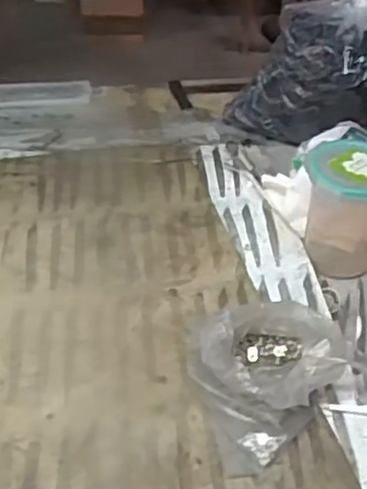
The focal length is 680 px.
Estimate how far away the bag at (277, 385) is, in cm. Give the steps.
Edges: (222, 434), (334, 322)
Real span ≈ 11.3 cm
Span in the image = √((334 − 222)² + (434 − 322)²) = 158 px
Depth = focal length × real span / span in the image = 680 × 11.3 / 158 = 48.6 cm
